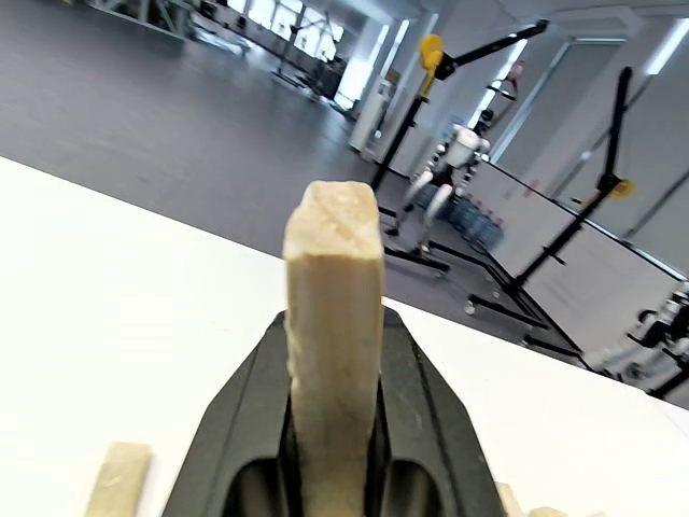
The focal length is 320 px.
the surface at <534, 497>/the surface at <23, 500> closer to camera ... surface at <23, 500>
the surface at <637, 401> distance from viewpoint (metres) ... 0.694
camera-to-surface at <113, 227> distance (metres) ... 0.375
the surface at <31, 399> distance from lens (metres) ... 0.214
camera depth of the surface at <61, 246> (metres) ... 0.323
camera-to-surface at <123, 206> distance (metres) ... 0.413
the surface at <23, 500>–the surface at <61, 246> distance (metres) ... 0.239
